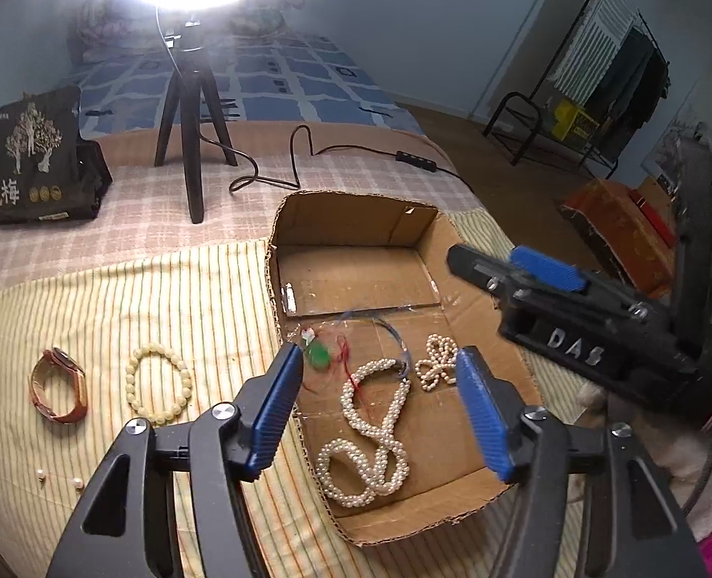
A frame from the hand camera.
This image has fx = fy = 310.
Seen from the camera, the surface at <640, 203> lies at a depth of 115.4 centimetres.
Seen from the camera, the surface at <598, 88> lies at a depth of 127.6 centimetres.
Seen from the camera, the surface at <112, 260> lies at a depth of 23.3 centimetres.
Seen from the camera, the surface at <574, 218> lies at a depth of 132.0 centimetres.
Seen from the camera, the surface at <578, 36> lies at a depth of 94.4 centimetres.
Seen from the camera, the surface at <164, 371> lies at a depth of 20.2 centimetres.
